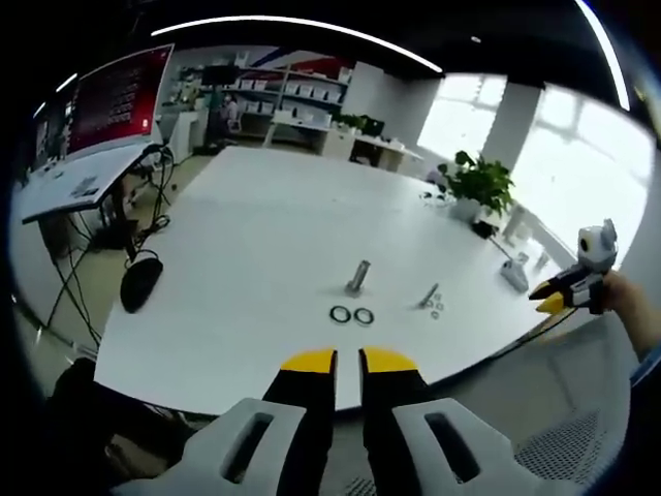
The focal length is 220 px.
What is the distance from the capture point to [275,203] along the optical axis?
58.5cm

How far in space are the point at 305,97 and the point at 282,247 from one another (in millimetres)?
5247

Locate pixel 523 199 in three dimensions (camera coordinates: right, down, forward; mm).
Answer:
(2118, -612, 1899)

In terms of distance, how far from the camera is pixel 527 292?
0.602 meters

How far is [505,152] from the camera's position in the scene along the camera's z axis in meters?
2.064

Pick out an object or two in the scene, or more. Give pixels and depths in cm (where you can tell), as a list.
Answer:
- thinner stud [429,296]: 40.7 cm
- large upright threaded stud [357,276]: 37.4 cm
- white table [259,226]: 47.9 cm
- black mouse [142,281]
- potted plant [480,184]: 84.2 cm
- red monitor [119,98]

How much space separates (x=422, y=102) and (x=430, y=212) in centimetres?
442.9

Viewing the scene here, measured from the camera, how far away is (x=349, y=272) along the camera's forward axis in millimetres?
437

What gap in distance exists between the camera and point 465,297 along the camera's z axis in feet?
1.555

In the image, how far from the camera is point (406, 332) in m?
0.349

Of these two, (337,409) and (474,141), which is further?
(474,141)

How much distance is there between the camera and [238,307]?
0.987 feet

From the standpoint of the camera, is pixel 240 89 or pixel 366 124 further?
pixel 240 89

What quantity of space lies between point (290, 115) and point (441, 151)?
8.549ft

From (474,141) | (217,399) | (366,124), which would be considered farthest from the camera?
(366,124)

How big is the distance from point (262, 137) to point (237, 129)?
1.062 meters

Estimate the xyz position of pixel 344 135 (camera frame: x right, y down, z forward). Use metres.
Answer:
(-0.001, -1.646, 2.810)

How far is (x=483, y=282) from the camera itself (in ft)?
1.826
